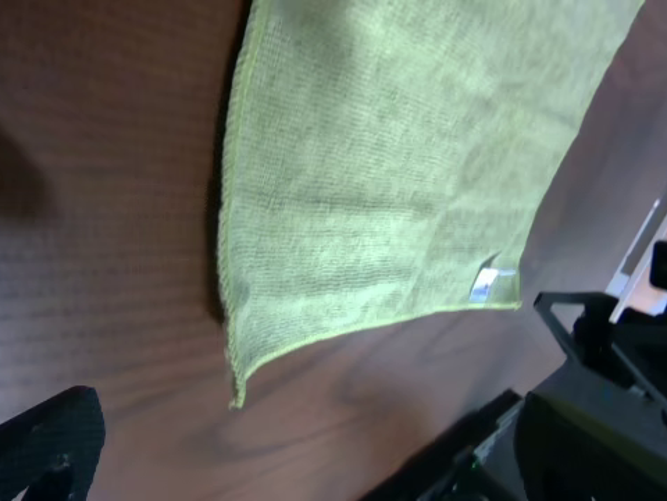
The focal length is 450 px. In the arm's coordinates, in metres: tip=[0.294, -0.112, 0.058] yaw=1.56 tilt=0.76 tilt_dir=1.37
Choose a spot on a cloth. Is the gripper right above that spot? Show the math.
Cloth: at (410, 102)
Where the gripper would land: (146, 268)
Gap right in the image: about 0.119 m
Gap up in the image: about 0.029 m
Image right, in the arm's axes = (cos(yaw), sin(yaw)) = (cos(1.56), sin(1.56)) = (0.011, 1.000)
Image up, in the arm's axes = (-sin(yaw), cos(yaw)) = (-1.000, 0.011)
Move = gap right * image right + gap up * image up = 0.119 * (0.011, 1.000) + 0.029 * (-1.000, 0.011) = (-0.028, 0.119) m
New position = tip + move = (0.294, -0.112) + (-0.028, 0.119) = (0.266, 0.007) m
Distance to move = sqrt((-0.028)^2 + 0.119^2) = 0.122 m
Lined up (within 0.02 m)? 0.122 >= 0.02, so no
